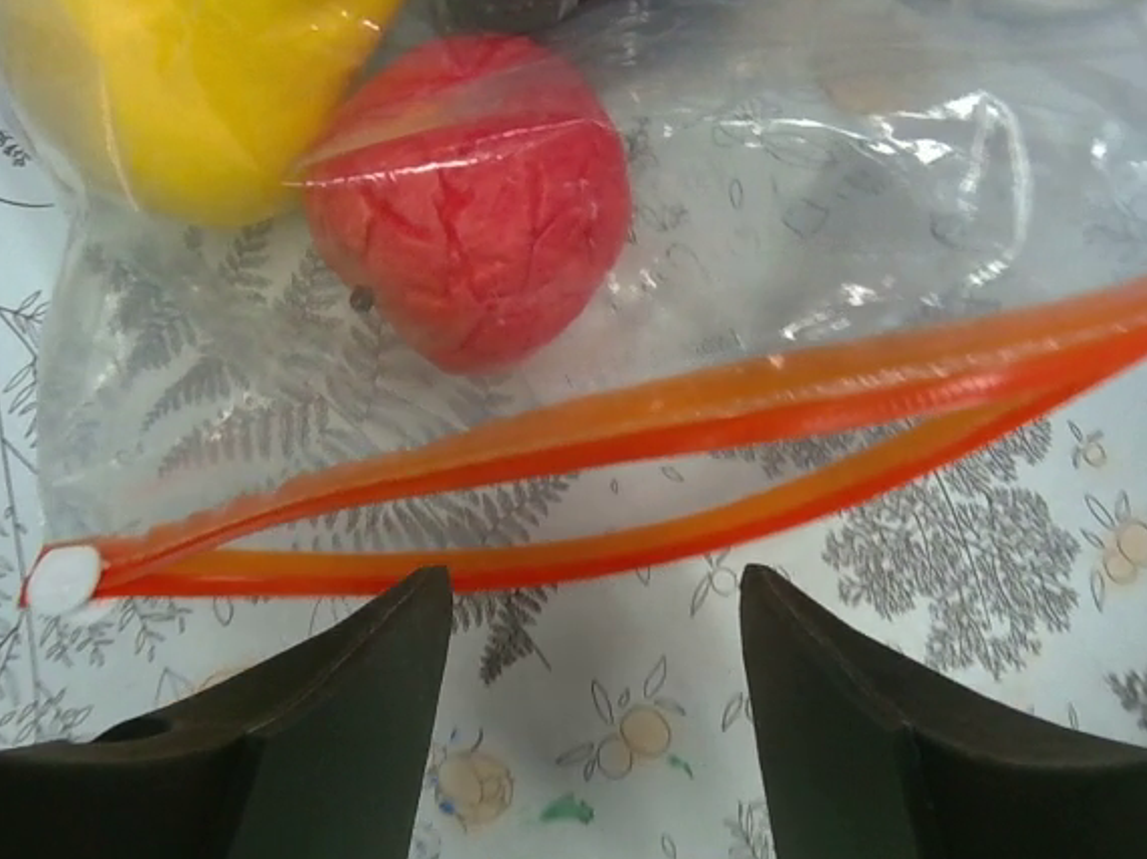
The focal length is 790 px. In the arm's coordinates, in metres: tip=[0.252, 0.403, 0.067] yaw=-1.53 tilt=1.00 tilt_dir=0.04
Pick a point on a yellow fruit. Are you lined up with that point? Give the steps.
Yellow fruit: pixel (182, 101)
Spot straight below the gripper: (597, 586)
Gap right in the image: about -0.078 m
Gap up in the image: about 0.091 m
Image right, in the arm's axes = (cos(yaw), sin(yaw)) = (cos(-1.53), sin(-1.53)) = (0.041, -0.999)
Image up, in the arm's axes = (-sin(yaw), cos(yaw)) = (0.999, 0.041)
Move = gap right * image right + gap up * image up = -0.078 * (0.041, -0.999) + 0.091 * (0.999, 0.041) = (0.088, 0.082) m
Goal = tip + move = (0.252, 0.403) + (0.088, 0.082) = (0.340, 0.485) m
Length of the move = sqrt(0.088^2 + 0.082^2) = 0.120 m
Lined up (within 0.02 m)? 0.120 >= 0.02, so no
